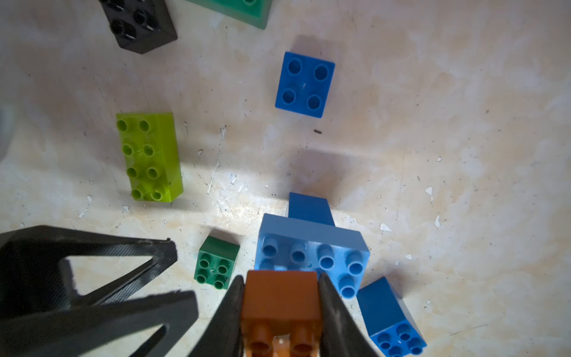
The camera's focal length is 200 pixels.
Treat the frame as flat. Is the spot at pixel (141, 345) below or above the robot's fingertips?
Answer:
below
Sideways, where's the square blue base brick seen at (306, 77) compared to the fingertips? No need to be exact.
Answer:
right by 16 mm
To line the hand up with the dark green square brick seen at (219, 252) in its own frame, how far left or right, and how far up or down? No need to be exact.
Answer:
left by 53 mm, then down by 48 mm
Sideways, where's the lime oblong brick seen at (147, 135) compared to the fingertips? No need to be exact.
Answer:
left by 95 mm
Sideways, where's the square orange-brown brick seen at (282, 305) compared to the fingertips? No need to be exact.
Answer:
right by 1 mm
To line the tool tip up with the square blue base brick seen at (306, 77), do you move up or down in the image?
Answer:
up
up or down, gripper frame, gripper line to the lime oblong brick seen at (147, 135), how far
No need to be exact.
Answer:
up by 45 mm
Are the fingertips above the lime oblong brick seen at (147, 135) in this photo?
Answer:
no
